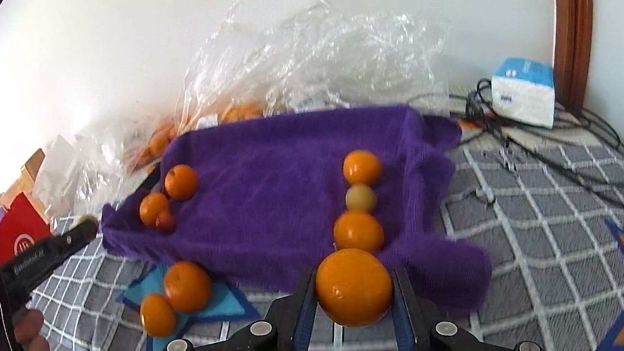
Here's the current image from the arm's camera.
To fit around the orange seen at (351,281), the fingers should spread 2.9 centimeters.
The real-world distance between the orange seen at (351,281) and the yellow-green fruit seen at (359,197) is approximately 12.4 centimeters.
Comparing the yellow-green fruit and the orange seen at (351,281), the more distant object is the yellow-green fruit.
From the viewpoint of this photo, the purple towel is 25.5 centimeters away.
